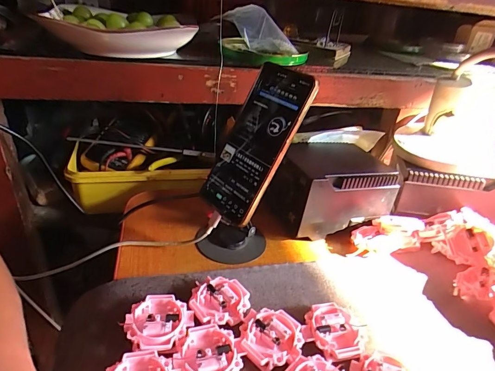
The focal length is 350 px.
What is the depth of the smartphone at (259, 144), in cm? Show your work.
Edge pixels: (297, 71), (222, 217)
Actual size across the view: about 17.3 cm
Apparent size = sqrt((297 - 222)^2 + (217 - 71)^2) = 164 px
Distance = focal length * actual size / apparent size = 350 * 17.3 / 164 = 36.9 cm
